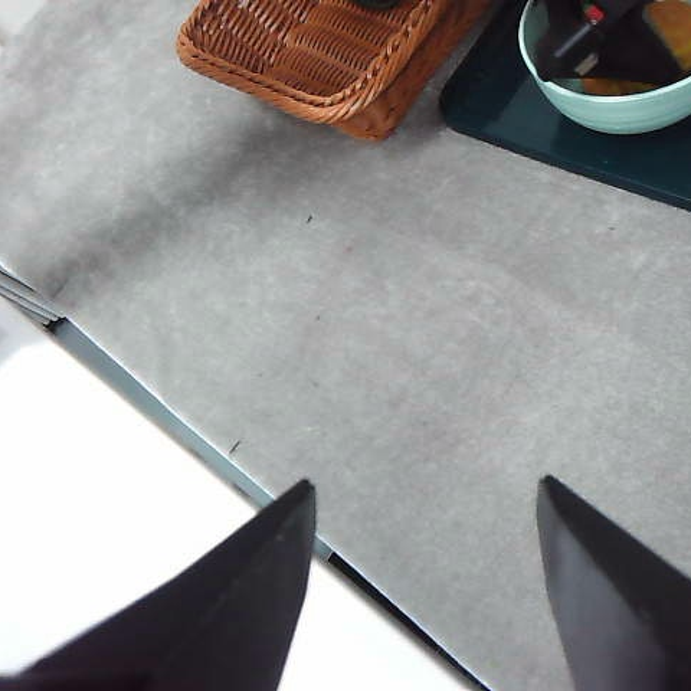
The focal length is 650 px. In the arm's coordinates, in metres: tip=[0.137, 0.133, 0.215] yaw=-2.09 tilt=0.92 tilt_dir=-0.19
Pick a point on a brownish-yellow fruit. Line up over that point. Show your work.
Brownish-yellow fruit: pixel (685, 29)
Where the gripper would land: (593, 606)
Gap right in the image ~ 0.086 m
Gap up in the image ~ 0.271 m
Image right, in the arm's axes = (cos(yaw), sin(yaw)) = (cos(-2.09), sin(-2.09)) = (-0.496, -0.868)
Image up, in the arm's axes = (-sin(yaw), cos(yaw)) = (0.868, -0.496)
Move = gap right * image right + gap up * image up = 0.086 * (-0.496, -0.868) + 0.271 * (0.868, -0.496) = (0.193, -0.209) m
Target = tip + move = (0.137, 0.133) + (0.193, -0.209) = (0.330, -0.076) m
Distance to move = sqrt(0.193**2 + (-0.209)**2) = 0.284 m
Lined up before moving (within 0.02 m)? 0.284 >= 0.02, so no
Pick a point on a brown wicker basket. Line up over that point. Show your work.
Brown wicker basket: pixel (346, 65)
Where the gripper would land: (593, 606)
Gap right in the image ~ -0.132 m
Gap up in the image ~ 0.369 m
Image right, in the arm's axes = (cos(yaw), sin(yaw)) = (cos(-2.09), sin(-2.09)) = (-0.496, -0.868)
Image up, in the arm's axes = (-sin(yaw), cos(yaw)) = (0.868, -0.496)
Move = gap right * image right + gap up * image up = -0.132 * (-0.496, -0.868) + 0.369 * (0.868, -0.496) = (0.386, -0.068) m
Target = tip + move = (0.137, 0.133) + (0.386, -0.068) = (0.523, 0.065) m
Distance to move = sqrt(0.386**2 + (-0.068)**2) = 0.392 m
Lined up before moving (within 0.02 m)? 0.392 >= 0.02, so no
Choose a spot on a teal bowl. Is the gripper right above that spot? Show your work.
Teal bowl: pixel (637, 114)
Where the gripper would land: (593, 606)
Gap right in the image ~ 0.055 m
Gap up in the image ~ 0.225 m
Image right, in the arm's axes = (cos(yaw), sin(yaw)) = (cos(-2.09), sin(-2.09)) = (-0.496, -0.868)
Image up, in the arm's axes = (-sin(yaw), cos(yaw)) = (0.868, -0.496)
Move = gap right * image right + gap up * image up = 0.055 * (-0.496, -0.868) + 0.225 * (0.868, -0.496) = (0.168, -0.159) m
Target = tip + move = (0.137, 0.133) + (0.168, -0.159) = (0.305, -0.026) m
Distance to move = sqrt(0.168**2 + (-0.159)**2) = 0.231 m
Lined up (within 0.02 m)? 0.231 >= 0.02, so no
